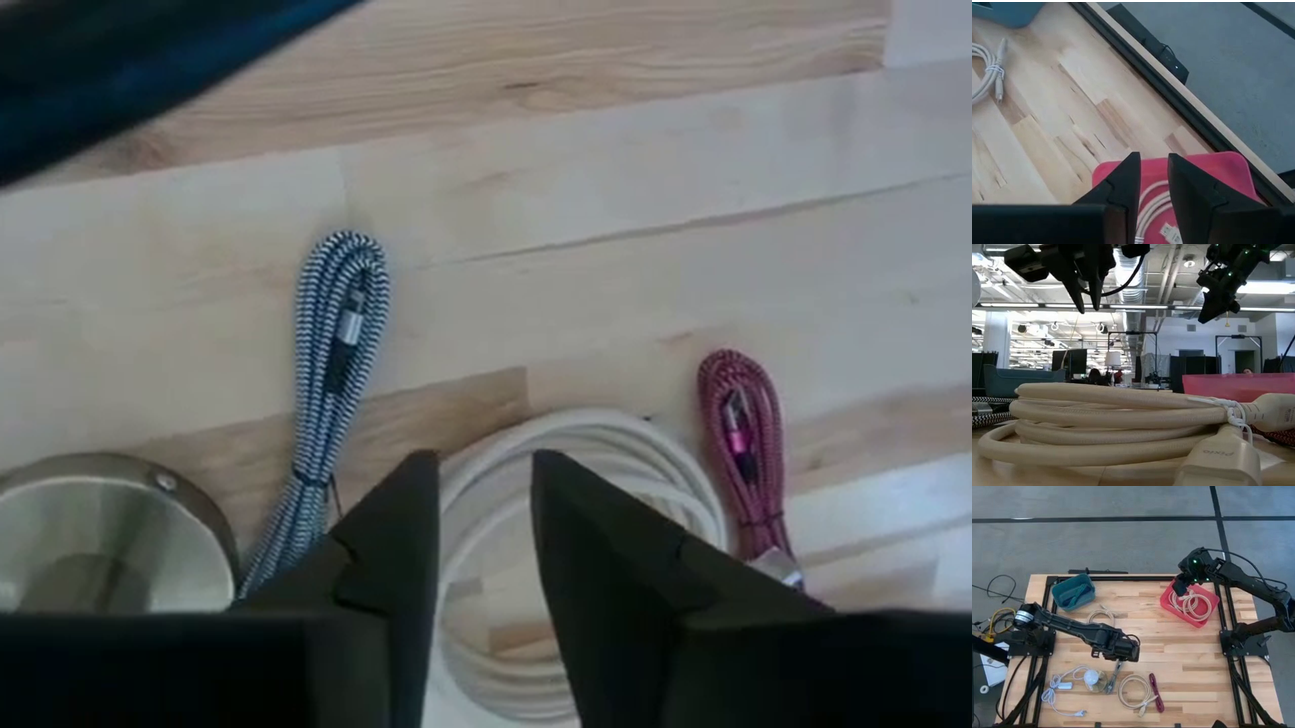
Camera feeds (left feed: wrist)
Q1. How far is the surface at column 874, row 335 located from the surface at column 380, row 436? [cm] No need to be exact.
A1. It comes to 21 centimetres.

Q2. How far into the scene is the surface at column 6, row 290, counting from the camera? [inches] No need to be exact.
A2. Depth: 7 inches.

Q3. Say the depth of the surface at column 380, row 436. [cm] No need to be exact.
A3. Estimated at 24 centimetres.

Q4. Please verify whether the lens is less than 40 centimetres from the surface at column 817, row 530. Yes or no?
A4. yes

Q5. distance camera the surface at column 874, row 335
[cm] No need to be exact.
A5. Close to 29 centimetres.

